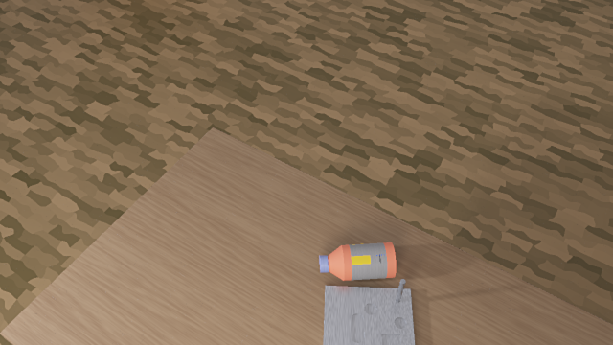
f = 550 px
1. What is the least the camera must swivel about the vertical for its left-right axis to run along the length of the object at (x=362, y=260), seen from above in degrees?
4
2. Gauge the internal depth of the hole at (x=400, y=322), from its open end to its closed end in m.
0.006
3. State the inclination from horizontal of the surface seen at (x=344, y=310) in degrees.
0
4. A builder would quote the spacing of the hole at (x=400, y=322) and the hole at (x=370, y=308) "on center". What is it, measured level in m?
0.054
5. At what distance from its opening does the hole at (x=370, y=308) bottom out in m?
0.004
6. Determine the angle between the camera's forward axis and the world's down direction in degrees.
40
